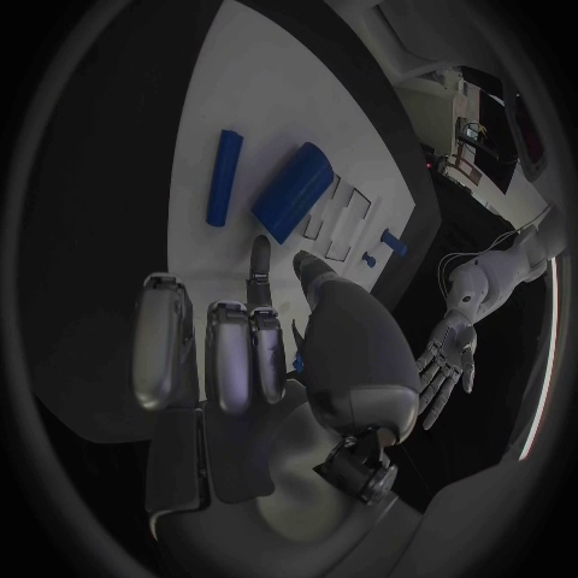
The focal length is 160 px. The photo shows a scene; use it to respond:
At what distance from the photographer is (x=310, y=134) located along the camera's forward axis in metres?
0.104

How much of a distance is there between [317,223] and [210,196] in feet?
0.318

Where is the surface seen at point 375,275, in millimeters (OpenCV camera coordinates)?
(184, -21, 301)

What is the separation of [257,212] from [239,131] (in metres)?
0.047

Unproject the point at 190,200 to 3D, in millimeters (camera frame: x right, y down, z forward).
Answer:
(-63, -47, 92)

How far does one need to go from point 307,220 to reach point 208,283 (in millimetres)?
99

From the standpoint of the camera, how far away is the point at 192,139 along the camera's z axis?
0.072 m

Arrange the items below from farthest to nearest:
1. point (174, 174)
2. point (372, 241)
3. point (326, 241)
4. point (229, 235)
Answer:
point (372, 241), point (326, 241), point (229, 235), point (174, 174)

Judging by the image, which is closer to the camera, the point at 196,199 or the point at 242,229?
the point at 196,199

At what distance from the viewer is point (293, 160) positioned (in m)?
0.100

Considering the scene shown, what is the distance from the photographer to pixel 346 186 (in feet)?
0.462

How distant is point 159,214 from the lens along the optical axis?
8.6 centimetres

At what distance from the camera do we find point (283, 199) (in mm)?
100

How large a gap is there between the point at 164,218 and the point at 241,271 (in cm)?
7.3

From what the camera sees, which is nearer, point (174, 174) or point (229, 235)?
point (174, 174)

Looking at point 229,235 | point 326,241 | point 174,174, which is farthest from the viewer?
point 326,241

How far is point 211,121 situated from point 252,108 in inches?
1.06

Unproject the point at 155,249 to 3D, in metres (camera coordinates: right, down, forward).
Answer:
(-0.096, -0.023, 0.096)

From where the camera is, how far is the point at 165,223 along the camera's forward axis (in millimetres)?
92

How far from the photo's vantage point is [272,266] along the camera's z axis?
0.160m

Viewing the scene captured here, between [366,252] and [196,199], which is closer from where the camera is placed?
[196,199]

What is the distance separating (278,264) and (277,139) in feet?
0.306

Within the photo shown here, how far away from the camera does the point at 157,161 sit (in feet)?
0.226
